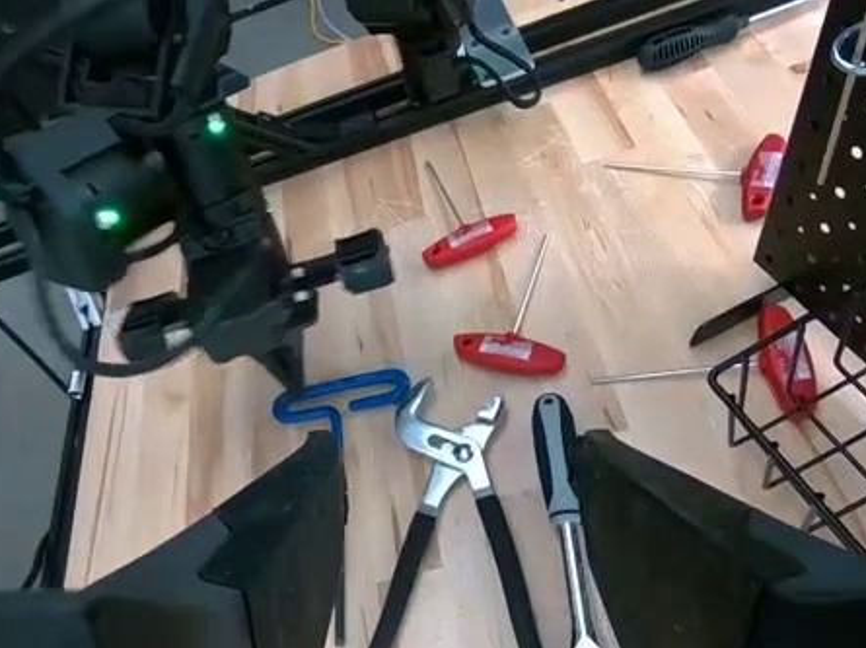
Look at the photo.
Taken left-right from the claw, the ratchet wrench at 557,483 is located 7.8cm right.
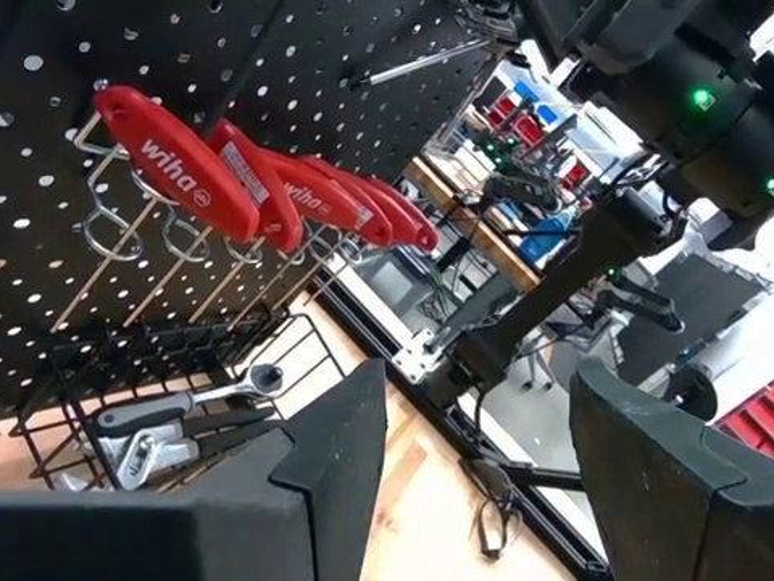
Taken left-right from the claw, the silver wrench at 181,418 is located 21.5cm left.
